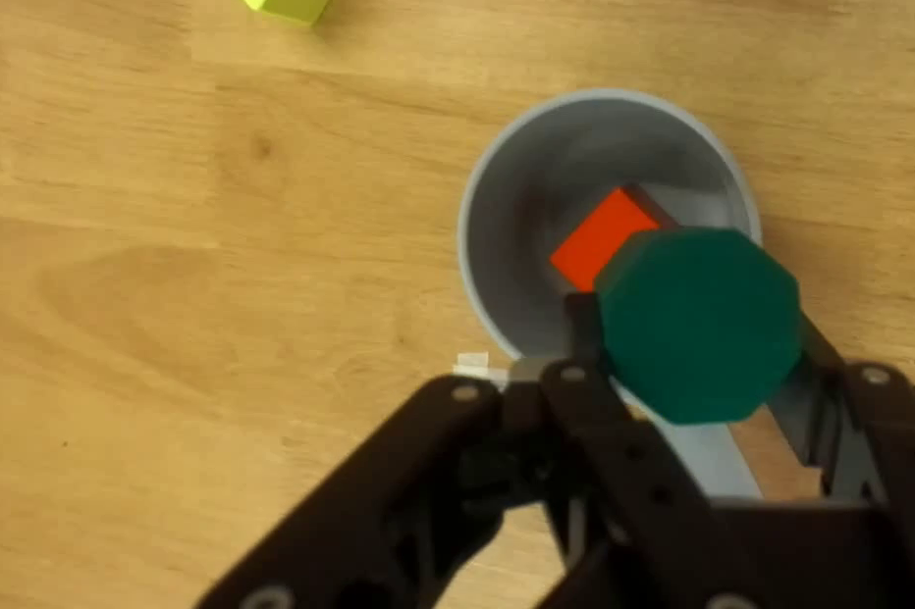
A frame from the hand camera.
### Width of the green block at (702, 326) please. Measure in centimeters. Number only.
4.1

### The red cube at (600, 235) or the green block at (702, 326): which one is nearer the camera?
green block

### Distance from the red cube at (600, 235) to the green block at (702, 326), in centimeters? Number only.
8.2

